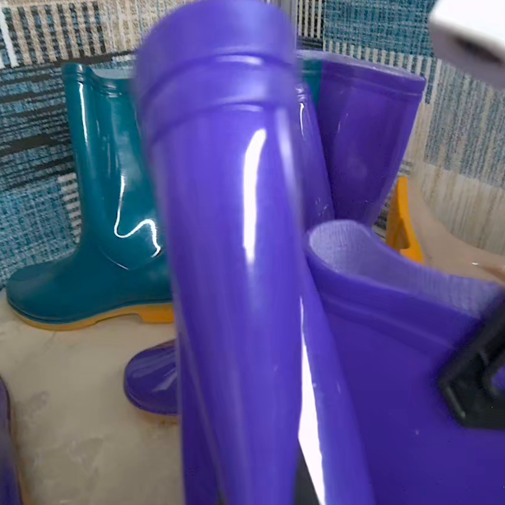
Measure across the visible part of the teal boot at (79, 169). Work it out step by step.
Physical size ≈ 27.1 cm
Endpoints: (72, 63), (90, 323)
Size in pixels = √((90 − 72)² + (323 − 63)²) = 261 px
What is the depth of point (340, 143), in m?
0.419
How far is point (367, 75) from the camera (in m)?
0.383
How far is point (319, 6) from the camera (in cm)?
67.4
